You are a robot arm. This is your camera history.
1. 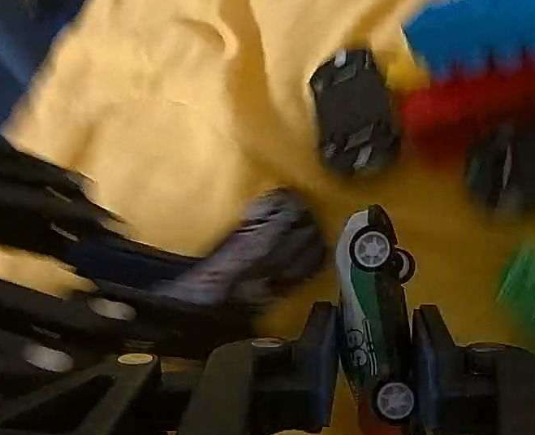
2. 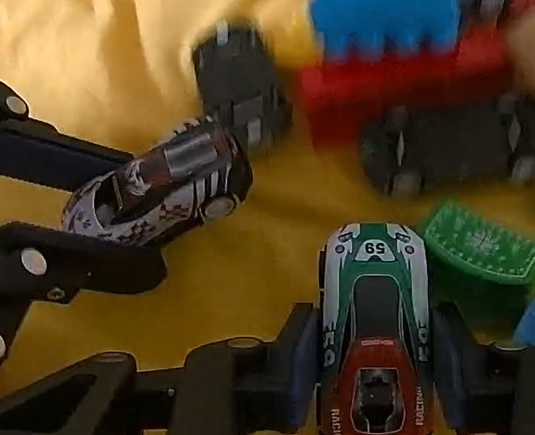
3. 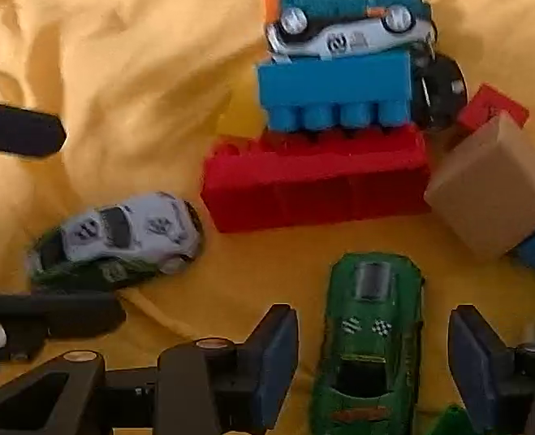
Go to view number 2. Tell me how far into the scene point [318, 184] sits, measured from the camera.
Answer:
about 0.197 metres
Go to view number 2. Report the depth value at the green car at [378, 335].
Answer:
about 0.115 metres
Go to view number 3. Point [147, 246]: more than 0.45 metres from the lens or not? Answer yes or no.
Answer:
no
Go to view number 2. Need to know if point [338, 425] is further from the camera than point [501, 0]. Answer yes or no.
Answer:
no
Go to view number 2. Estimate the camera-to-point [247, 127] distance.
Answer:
about 0.203 metres
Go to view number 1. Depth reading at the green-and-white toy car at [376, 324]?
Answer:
about 0.116 metres
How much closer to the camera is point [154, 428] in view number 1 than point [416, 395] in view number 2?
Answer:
0.029 metres
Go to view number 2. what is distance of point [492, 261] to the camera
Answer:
about 0.154 metres
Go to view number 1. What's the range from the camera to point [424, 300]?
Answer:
about 0.176 metres
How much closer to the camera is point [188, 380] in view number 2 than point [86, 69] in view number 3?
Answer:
0.162 metres
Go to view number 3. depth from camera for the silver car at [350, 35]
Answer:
about 0.197 metres
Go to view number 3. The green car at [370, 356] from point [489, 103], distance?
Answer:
about 0.097 metres
